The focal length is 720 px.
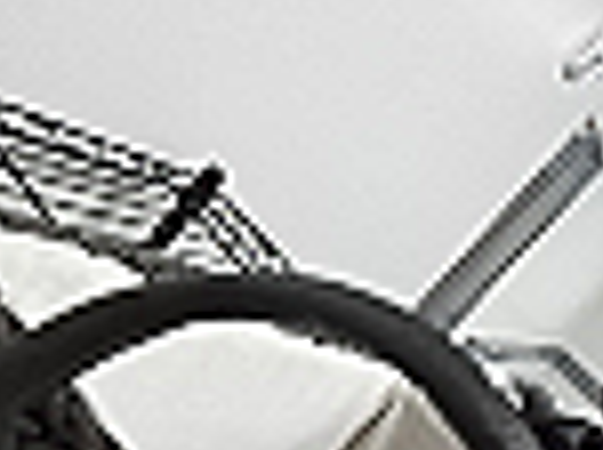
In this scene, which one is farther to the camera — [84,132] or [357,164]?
[357,164]

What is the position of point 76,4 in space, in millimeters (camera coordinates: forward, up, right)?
(632, 185, -186)

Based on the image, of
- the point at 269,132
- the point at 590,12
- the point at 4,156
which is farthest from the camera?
the point at 590,12

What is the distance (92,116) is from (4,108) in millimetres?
89

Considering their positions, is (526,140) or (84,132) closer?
(84,132)

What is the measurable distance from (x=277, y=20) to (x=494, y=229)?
1201 millimetres

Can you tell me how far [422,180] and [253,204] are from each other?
0.415m

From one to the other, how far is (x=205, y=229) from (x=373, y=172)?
0.360m

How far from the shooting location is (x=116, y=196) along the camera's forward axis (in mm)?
797

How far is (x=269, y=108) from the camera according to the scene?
0.881 meters

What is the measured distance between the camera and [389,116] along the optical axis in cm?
107.4

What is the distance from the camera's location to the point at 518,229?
189.6cm

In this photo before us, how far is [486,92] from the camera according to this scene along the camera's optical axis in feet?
4.033

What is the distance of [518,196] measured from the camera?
179.7 centimetres

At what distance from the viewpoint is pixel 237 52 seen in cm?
78.6

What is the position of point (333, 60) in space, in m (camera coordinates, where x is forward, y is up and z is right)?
(0.901, 0.204, 0.042)

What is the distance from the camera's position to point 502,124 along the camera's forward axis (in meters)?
1.366

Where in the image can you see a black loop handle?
(293, 301)
